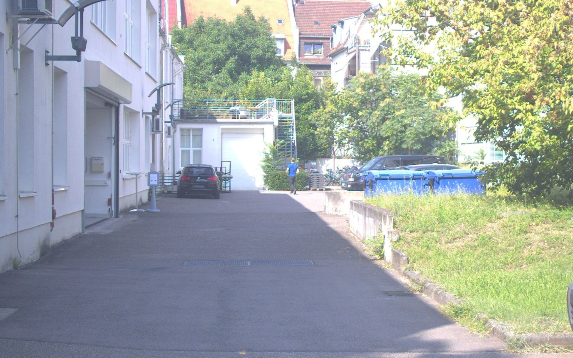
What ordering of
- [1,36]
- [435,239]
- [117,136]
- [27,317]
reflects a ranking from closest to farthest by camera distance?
[27,317] < [1,36] < [435,239] < [117,136]

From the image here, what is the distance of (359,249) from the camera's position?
745 inches

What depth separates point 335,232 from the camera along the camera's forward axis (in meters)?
22.3

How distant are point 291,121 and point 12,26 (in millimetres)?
54997

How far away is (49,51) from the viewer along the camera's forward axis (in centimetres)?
1687

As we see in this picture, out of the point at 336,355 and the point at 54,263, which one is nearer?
the point at 336,355

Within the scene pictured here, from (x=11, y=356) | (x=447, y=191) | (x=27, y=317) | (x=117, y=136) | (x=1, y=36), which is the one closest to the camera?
(x=11, y=356)

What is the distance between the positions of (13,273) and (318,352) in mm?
6753

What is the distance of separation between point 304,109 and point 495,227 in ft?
177

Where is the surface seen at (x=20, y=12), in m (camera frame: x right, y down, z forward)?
(-3.82, -2.33, 14.75)

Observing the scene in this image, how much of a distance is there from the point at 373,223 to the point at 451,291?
23.6 feet

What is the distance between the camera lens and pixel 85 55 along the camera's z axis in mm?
21116

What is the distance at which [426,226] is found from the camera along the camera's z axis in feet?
53.6

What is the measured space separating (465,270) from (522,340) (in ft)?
17.3

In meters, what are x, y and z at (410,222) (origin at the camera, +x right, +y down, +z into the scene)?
(2.05, 0.76, 16.62)

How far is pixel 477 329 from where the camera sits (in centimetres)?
988

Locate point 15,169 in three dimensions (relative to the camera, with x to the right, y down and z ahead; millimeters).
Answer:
(-3821, -84, 14517)

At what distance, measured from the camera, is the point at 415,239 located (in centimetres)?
1594

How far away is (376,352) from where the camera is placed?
8604mm

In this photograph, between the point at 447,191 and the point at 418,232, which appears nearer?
the point at 418,232

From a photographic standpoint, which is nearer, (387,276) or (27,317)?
(27,317)

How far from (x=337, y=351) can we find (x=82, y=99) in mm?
13541

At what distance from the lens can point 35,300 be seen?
11.3 metres
